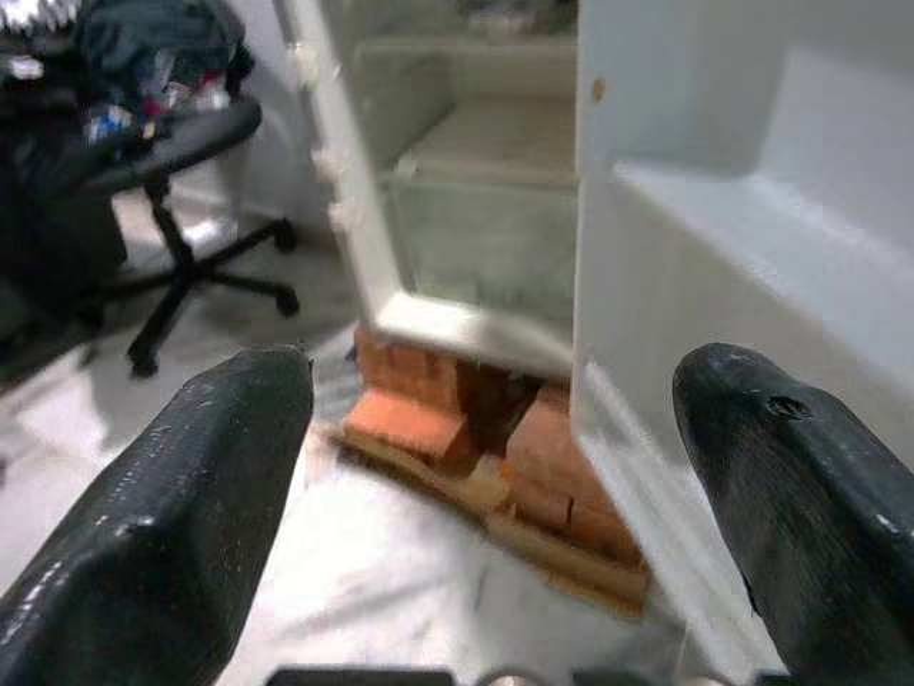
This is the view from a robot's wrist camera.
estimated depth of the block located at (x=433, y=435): 962 millimetres.
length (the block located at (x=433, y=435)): 217 millimetres.
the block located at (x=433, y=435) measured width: 90 millimetres.
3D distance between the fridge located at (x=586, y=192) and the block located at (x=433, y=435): 582 millimetres.
